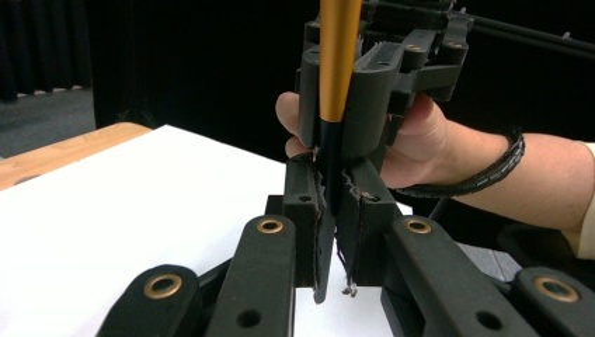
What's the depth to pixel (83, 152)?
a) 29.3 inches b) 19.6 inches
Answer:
b
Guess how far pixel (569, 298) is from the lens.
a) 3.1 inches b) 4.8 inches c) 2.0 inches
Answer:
c
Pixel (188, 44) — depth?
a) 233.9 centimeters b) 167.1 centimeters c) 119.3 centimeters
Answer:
c
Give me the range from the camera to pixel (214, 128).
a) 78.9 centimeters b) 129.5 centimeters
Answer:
b
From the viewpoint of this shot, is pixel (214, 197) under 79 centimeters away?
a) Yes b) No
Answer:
a
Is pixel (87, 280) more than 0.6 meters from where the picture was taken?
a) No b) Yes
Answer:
a
